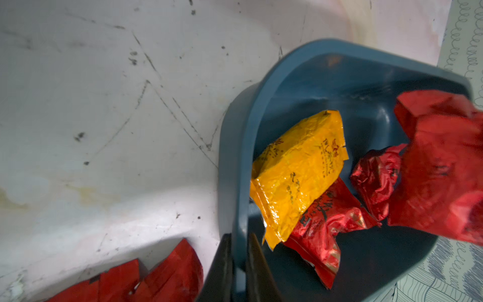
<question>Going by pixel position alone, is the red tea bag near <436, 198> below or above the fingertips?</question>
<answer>The red tea bag near <436, 198> appears above the fingertips in the photo.</answer>
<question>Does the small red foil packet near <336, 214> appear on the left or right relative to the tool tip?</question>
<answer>I'm going with right.</answer>
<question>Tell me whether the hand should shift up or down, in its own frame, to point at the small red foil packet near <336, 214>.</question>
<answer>Shift down.</answer>
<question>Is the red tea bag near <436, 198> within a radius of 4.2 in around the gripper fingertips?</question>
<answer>No.</answer>
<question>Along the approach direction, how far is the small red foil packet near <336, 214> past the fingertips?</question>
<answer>Close to 40 mm.</answer>
